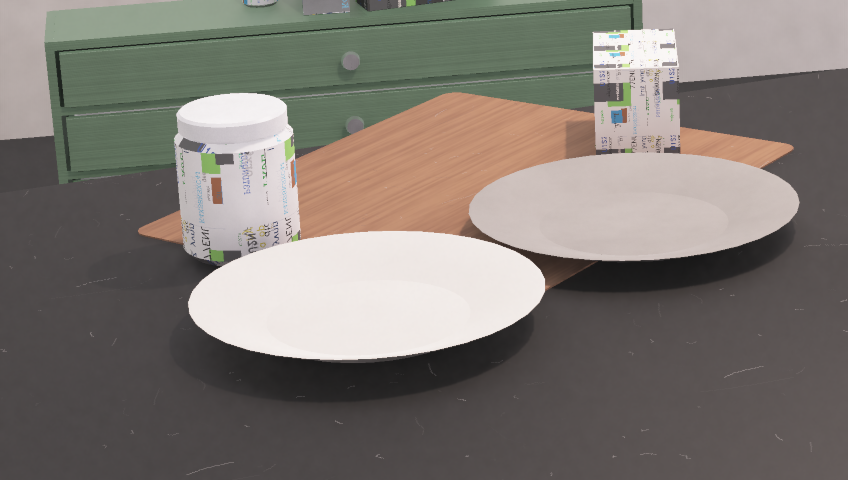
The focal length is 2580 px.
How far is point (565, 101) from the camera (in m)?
3.81
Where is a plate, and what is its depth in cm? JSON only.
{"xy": [366, 295], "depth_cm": 173.5}
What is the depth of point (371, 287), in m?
1.75
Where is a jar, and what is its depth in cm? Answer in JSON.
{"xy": [236, 176], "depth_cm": 178.4}
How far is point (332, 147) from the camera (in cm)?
206.3
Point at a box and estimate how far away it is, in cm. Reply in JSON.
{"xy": [636, 91], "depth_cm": 197.1}
